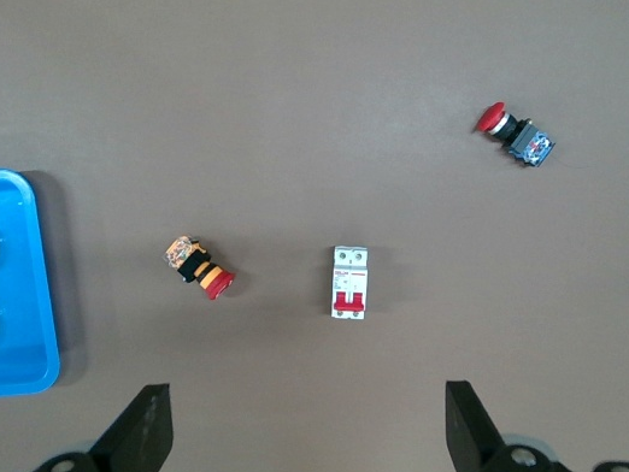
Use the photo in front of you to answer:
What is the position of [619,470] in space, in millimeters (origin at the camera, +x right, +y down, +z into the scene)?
(64, 49, 95)

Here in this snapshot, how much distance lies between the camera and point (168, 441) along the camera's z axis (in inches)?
5.90

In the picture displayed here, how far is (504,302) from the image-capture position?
54.5 centimetres

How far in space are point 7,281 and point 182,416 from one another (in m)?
0.266

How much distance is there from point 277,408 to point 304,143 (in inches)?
12.74

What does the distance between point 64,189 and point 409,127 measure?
16.14 inches

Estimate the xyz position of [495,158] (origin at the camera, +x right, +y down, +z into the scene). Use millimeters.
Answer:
(208, -89, 521)

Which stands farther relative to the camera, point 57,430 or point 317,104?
point 57,430

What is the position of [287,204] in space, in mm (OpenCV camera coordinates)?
(-31, -38, 545)

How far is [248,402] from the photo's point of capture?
0.583 m

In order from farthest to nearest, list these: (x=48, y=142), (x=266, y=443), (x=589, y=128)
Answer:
1. (x=266, y=443)
2. (x=48, y=142)
3. (x=589, y=128)

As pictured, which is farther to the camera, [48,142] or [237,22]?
[48,142]

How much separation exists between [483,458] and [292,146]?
456 millimetres

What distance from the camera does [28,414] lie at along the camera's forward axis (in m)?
0.605

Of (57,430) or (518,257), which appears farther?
(57,430)

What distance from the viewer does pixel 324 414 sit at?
1.901 feet

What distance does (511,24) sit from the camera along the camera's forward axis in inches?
19.67

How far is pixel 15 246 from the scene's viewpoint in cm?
57.2

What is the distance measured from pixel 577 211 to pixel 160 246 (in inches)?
19.31

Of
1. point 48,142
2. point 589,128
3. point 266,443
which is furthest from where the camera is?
point 266,443

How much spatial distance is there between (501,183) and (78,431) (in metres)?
0.600

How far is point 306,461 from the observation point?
1.937ft

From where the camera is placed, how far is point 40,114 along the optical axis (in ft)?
1.805
